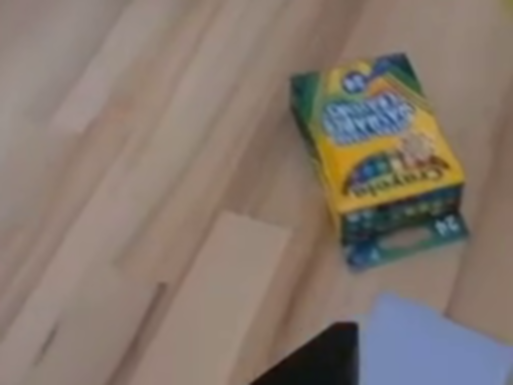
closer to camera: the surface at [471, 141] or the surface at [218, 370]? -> The surface at [218, 370].
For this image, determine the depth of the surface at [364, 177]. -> 35.3 cm.
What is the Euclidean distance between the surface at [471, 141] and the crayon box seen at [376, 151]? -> 7.0 cm.
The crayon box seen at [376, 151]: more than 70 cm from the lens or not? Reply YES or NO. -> NO.
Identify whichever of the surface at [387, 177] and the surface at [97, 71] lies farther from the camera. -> The surface at [97, 71].
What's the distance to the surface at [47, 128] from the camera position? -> 42.4 cm.
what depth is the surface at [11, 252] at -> 38.2 cm.
